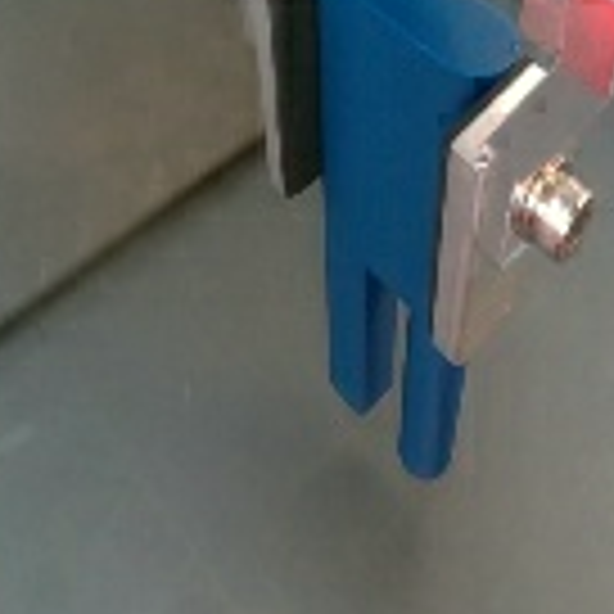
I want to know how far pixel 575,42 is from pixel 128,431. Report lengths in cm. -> 16.5 cm
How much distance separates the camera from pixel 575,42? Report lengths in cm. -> 9.9 cm or so.
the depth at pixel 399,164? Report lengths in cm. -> Close to 12.8 cm.
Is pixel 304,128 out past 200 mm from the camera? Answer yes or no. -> no
